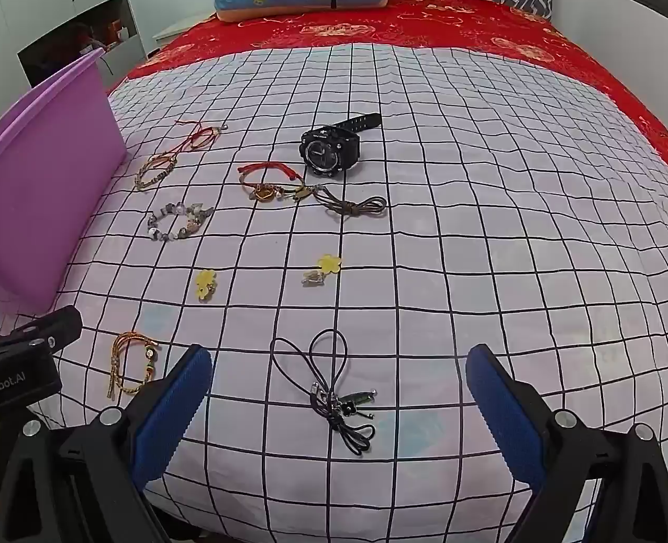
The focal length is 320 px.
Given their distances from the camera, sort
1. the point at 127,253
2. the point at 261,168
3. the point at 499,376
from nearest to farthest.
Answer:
the point at 499,376 < the point at 127,253 < the point at 261,168

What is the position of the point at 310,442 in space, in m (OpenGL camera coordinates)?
(-0.017, -0.122, -0.207)

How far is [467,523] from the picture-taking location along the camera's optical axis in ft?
0.560

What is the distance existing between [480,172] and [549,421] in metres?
0.343

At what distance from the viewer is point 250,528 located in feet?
0.630

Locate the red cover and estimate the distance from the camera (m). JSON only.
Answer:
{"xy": [494, 36], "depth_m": 0.754}

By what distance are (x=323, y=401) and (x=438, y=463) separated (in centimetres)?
9.6

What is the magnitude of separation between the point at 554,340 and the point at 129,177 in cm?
54.9

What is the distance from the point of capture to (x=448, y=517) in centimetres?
17.6

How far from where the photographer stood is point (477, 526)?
168mm

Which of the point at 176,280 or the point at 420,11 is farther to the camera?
the point at 420,11

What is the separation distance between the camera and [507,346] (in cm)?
23.2

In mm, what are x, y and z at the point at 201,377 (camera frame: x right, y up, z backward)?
(-45, -36, -98)

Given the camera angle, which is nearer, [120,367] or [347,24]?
[120,367]

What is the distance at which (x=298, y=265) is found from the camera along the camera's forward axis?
285mm

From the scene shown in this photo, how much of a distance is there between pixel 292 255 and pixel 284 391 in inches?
4.80

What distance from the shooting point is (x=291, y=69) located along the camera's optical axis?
0.545 metres

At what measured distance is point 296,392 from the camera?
0.736ft
